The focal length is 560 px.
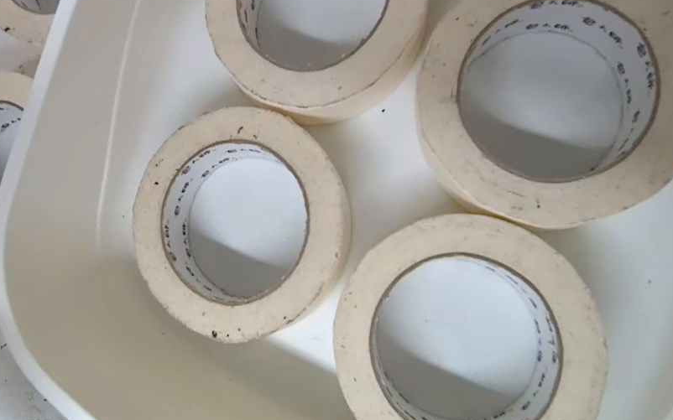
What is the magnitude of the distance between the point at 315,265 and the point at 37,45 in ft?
0.699

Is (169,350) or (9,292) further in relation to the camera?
(169,350)

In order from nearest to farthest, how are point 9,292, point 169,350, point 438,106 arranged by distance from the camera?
point 9,292 < point 438,106 < point 169,350

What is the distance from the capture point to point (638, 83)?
30.1 cm

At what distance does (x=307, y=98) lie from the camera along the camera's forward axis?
293 mm

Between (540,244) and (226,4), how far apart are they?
0.623 ft

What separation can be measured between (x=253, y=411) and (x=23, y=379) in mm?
152

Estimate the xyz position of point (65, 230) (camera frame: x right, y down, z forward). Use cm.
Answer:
(-15.2, 1.0, 29.2)

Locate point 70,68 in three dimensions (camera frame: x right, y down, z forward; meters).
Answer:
(-0.135, -0.067, 0.264)

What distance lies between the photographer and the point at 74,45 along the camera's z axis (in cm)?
26.1

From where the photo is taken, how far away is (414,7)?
293 millimetres

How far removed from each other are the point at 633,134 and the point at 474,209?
0.072 metres

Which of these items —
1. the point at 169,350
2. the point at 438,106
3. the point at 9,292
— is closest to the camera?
the point at 9,292

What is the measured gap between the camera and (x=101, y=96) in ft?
0.983

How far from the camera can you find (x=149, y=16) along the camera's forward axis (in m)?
0.318

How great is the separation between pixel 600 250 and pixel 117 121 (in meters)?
0.263

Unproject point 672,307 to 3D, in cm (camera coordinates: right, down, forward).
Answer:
(14.9, 4.2, 30.3)

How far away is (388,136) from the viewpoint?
0.322 m

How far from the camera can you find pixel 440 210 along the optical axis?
0.316 m

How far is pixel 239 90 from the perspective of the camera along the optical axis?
32.9cm

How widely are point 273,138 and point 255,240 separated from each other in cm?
6.0

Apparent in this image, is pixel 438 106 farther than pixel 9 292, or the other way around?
pixel 438 106

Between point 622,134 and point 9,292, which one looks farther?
point 622,134
